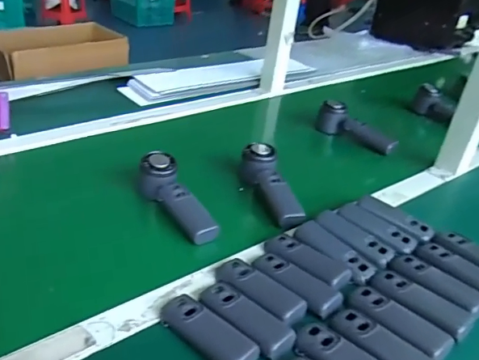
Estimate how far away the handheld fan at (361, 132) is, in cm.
90.2
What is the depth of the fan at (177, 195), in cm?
64.8
